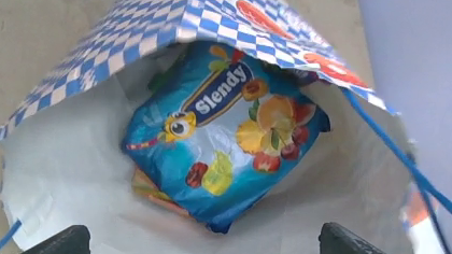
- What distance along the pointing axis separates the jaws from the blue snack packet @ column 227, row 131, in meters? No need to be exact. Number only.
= 0.21
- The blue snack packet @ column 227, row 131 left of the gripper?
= No
